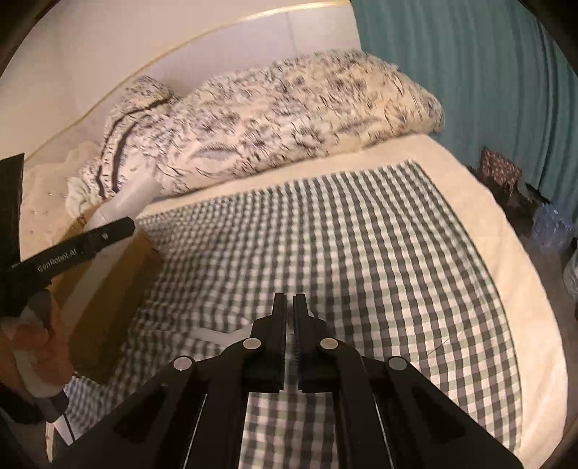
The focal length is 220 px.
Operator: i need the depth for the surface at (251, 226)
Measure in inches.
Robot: 15.2 inches.
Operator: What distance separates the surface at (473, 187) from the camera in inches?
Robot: 12.0 inches.
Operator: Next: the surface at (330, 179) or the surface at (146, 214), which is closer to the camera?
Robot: The surface at (330, 179).
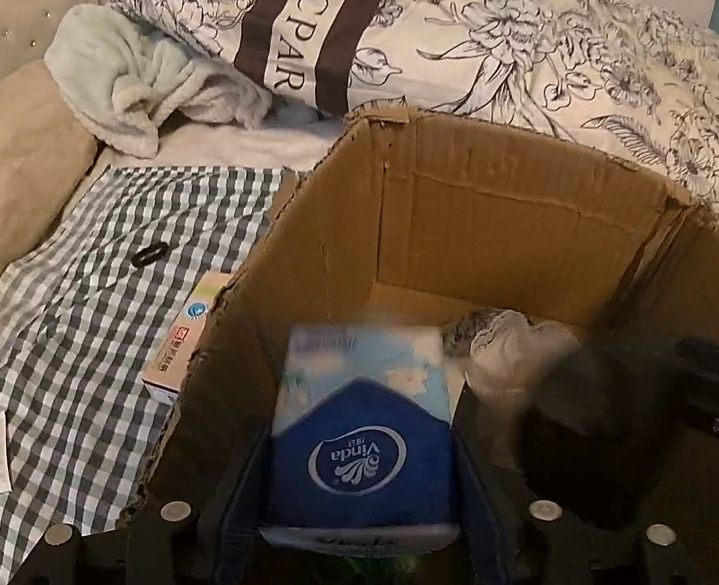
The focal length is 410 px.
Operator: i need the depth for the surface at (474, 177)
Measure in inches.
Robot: 9.5 inches.
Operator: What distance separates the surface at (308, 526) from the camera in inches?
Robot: 3.5 inches.
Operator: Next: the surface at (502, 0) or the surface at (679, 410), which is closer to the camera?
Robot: The surface at (679, 410).
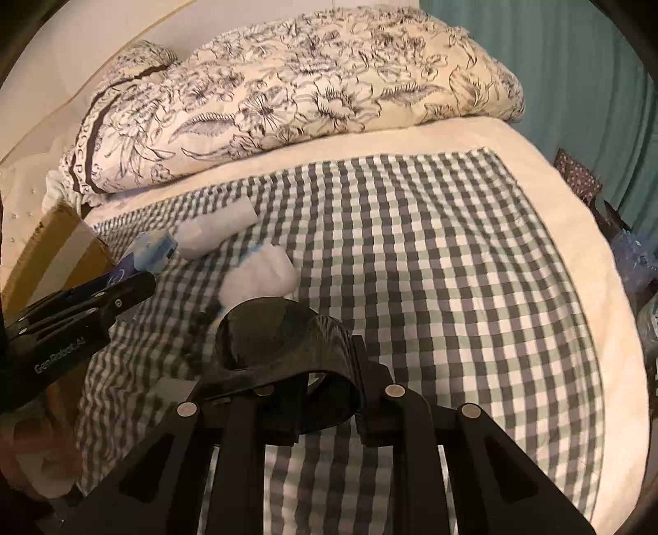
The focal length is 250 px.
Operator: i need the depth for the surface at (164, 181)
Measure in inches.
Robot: 15.9 inches.
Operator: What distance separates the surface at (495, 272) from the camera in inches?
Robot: 7.0 inches.
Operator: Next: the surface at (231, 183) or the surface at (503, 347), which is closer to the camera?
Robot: The surface at (503, 347).
